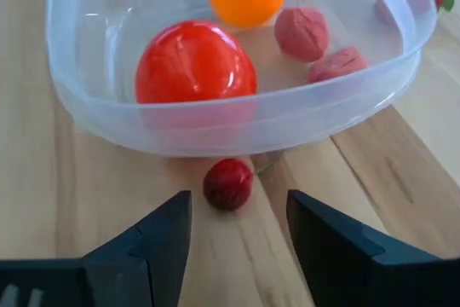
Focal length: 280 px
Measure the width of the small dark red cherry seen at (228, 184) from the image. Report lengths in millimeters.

Approximately 25 millimeters

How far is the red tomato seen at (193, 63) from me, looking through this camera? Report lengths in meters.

Approximately 0.111 meters

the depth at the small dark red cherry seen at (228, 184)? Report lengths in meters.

Approximately 0.125 meters

